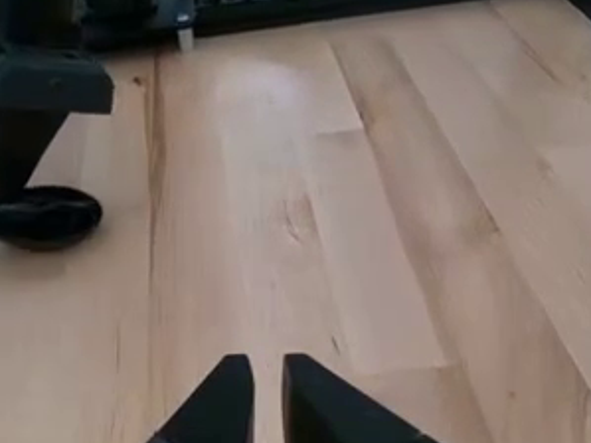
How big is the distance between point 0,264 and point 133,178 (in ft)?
0.321

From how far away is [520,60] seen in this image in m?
0.486

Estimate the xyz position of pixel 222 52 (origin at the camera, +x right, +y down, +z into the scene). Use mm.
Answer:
(-60, -134, 520)

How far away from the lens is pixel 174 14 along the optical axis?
0.527 m

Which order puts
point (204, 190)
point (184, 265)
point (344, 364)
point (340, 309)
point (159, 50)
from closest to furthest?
point (344, 364) < point (340, 309) < point (184, 265) < point (204, 190) < point (159, 50)

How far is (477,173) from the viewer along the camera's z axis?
38.8 centimetres

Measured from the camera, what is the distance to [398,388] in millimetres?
275

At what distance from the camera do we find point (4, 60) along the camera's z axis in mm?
256

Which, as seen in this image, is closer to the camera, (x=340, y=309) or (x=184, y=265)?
(x=340, y=309)

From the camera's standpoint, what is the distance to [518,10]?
548 millimetres

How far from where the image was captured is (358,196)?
374 millimetres

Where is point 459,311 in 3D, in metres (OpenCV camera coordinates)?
(0.075, 0.042, 0.308)

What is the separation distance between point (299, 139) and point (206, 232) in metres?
0.102

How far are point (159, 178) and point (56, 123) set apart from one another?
0.320 feet

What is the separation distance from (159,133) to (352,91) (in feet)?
0.452

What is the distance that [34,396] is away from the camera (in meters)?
0.273

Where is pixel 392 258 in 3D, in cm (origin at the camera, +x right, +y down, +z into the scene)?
(4.8, 1.9, 33.6)

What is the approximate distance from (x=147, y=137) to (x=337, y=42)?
0.180 m

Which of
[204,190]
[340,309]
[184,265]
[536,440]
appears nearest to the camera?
[536,440]

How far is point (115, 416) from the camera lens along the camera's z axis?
10.41 inches

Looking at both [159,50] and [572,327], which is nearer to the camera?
[572,327]

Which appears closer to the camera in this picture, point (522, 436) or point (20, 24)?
point (522, 436)

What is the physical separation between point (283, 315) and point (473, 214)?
4.84 inches
